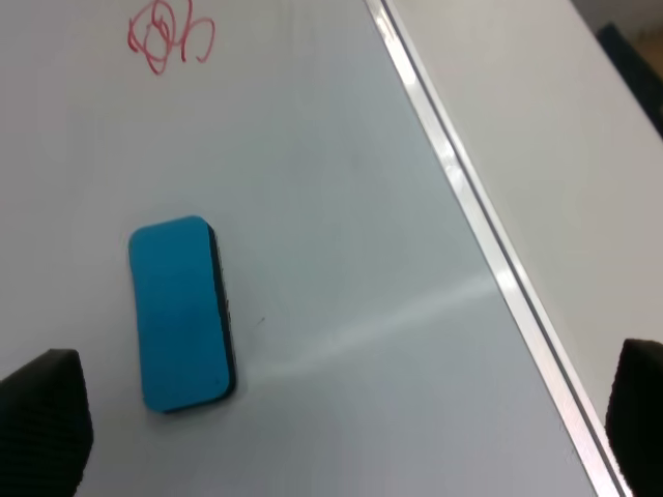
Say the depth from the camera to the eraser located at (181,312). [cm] The depth is 39.0 cm.
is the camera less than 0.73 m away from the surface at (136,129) yes
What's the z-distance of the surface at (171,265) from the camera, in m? Its depth is about 0.404 m.
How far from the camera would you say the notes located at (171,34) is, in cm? I'd say 50.7 cm.
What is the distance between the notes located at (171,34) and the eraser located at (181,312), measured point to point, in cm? About 24.5 cm apart.
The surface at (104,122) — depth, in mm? 484 mm, roughly.
